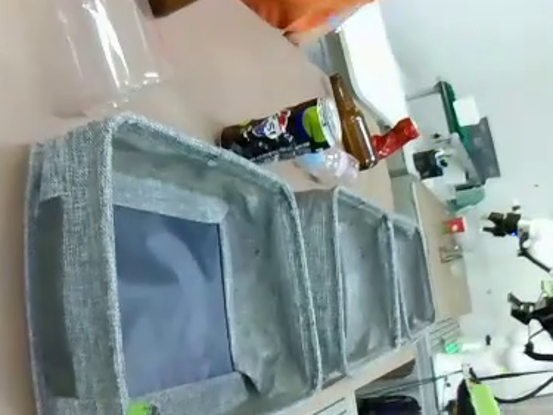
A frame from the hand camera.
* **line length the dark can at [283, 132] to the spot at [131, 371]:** 305mm
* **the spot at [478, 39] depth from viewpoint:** 3375mm
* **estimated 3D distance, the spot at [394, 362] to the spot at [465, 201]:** 1967mm
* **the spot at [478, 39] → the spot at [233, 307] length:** 3417mm
